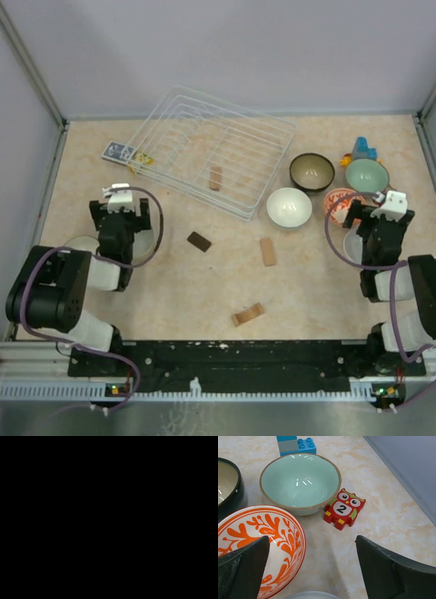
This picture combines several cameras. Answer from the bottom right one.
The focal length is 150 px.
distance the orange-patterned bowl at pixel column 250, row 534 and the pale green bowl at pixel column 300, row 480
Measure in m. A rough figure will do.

It comes to 0.12m.

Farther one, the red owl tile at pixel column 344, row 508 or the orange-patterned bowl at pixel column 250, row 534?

The red owl tile, it's more distant.

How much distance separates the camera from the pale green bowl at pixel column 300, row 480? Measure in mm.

Somewhere near 253mm.

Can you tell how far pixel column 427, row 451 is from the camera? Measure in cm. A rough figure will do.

It's 31cm away.

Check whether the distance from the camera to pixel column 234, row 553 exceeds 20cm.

Nope

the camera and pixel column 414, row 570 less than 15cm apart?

Yep

